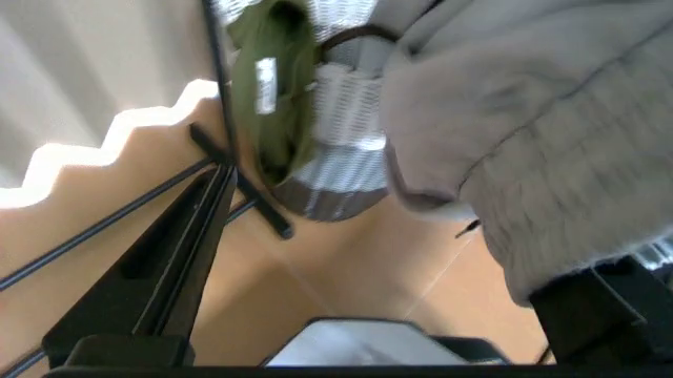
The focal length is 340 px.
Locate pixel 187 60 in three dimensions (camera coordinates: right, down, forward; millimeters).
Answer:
(-348, -305, 818)

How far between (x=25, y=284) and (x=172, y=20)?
0.60 m

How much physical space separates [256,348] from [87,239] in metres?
0.42

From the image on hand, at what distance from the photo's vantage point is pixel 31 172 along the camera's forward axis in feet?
2.41

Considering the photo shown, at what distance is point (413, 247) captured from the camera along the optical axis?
0.83 metres

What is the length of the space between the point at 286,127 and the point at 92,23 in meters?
0.48

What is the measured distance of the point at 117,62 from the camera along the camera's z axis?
70.0 centimetres

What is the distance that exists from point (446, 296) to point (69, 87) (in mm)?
909

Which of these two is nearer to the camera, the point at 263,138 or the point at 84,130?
the point at 263,138

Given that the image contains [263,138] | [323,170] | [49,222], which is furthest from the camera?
[49,222]

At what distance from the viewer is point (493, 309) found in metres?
0.80

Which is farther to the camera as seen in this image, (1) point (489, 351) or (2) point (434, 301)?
(2) point (434, 301)

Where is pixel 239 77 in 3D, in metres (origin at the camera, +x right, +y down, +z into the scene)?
(-0.106, -0.125, 0.387)

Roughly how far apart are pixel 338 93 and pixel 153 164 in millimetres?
566

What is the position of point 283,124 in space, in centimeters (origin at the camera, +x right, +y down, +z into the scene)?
(-6.0, -7.7, 41.7)

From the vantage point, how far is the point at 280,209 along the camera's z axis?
79.6 cm

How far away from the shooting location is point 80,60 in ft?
2.14

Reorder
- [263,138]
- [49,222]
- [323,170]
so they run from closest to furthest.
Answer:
[263,138], [323,170], [49,222]

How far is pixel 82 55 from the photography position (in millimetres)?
647

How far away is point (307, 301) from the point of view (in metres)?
0.72

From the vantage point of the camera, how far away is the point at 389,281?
77.7 cm

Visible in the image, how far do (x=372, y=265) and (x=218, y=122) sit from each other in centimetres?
53.1
